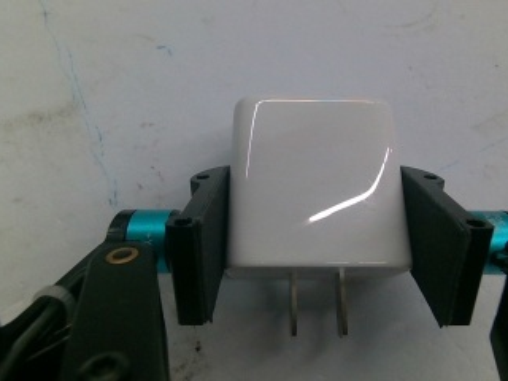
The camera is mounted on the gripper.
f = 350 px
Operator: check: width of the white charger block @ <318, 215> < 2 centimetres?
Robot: Nope.
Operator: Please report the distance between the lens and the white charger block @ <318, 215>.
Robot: The camera is 7.9 centimetres from the white charger block @ <318, 215>.
